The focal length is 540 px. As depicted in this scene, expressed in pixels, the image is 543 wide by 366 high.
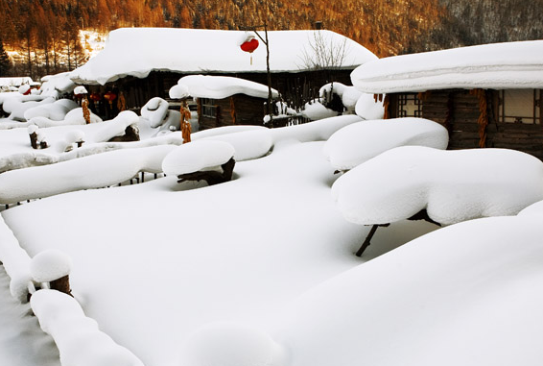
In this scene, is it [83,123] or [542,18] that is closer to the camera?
[83,123]

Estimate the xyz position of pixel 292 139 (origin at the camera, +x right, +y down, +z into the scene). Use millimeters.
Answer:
(660, -1380, 17297)

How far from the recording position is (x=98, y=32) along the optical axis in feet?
233

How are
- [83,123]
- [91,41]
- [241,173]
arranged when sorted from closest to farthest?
[241,173] < [83,123] < [91,41]

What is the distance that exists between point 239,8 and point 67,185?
53039 millimetres

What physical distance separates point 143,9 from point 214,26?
15.2 m

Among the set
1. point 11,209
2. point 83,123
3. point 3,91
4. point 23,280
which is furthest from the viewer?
point 3,91

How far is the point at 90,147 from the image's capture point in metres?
15.8

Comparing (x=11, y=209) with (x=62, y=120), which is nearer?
(x=11, y=209)

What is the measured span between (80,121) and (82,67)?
3.77 meters

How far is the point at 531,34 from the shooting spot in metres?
52.5

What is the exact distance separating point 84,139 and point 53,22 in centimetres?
5483

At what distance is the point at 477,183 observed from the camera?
26.5 ft

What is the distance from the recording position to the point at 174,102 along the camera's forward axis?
26.4 metres

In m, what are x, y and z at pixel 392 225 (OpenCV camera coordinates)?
(2.28, 0.80, 10.16)

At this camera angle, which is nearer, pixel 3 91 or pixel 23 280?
pixel 23 280

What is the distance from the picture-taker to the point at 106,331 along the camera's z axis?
6.63 meters

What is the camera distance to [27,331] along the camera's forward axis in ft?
22.0

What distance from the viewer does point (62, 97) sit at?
121ft

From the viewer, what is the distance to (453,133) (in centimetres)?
1460

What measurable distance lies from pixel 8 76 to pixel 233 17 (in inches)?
1088

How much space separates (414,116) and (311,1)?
48797 mm

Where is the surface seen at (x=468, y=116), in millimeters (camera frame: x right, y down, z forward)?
(5173, -1735, 14233)
